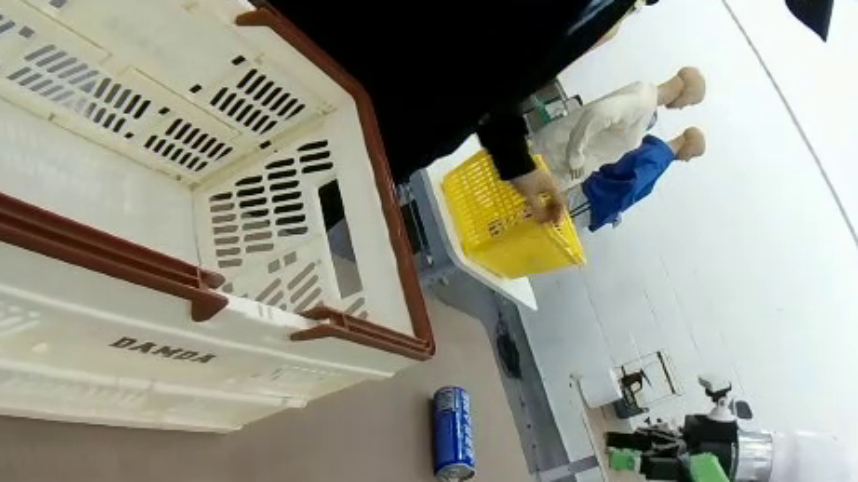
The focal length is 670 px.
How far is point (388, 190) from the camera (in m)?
0.540
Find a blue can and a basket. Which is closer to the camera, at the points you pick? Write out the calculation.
Blue can: at (453, 402), depth ≈ 94.0 cm
Basket: at (503, 237), depth ≈ 134.5 cm
Comparison: 94.0 < 134.5
Closer to the camera: blue can
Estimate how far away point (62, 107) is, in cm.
45.2
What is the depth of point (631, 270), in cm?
458.8
